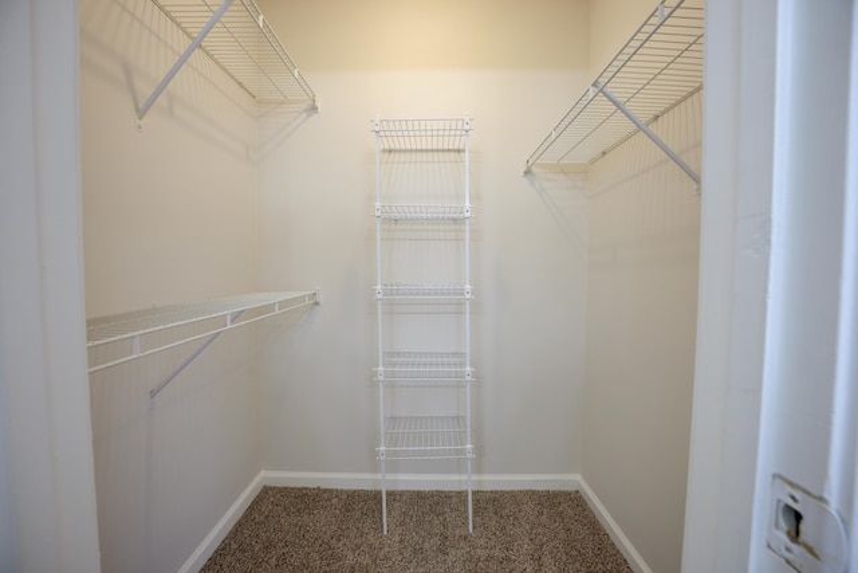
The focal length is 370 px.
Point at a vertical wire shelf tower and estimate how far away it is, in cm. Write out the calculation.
Pixel: (424, 290)
Endpoints: (420, 121), (468, 528)
Apparent span = √((468 − 420)² + (528 − 121)²) = 410 px
True span ≈ 208.5 cm
Depth = focal length × true span ÷ apparent span = 370 × 208.5 ÷ 410 = 188.2 cm
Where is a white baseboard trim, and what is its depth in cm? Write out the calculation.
Pixel: (422, 479)
Endpoints: (264, 479), (578, 482)
Apparent span = √((578 − 264)² + (482 − 479)²) = 314 px
True span ≈ 162.7 cm
Depth = focal length × true span ÷ apparent span = 370 × 162.7 ÷ 314 = 191.7 cm
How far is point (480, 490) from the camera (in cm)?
189.6
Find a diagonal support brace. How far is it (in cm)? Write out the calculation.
Pixel: (649, 133)
Endpoints: (594, 83), (699, 181)
Apparent span = √((699 − 594)² + (181 − 83)²) = 144 px
True span ≈ 46.6 cm
Depth = focal length × true span ÷ apparent span = 370 × 46.6 ÷ 144 = 119.7 cm
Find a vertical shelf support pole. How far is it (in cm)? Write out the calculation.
Pixel: (468, 350)
Endpoints: (468, 117), (468, 532)
Apparent span = 532 − 117 = 415 px
True span ≈ 192.7 cm
Depth = focal length × true span ÷ apparent span = 370 × 192.7 ÷ 415 = 171.8 cm
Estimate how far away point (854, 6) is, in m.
0.53
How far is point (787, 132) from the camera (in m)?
0.55
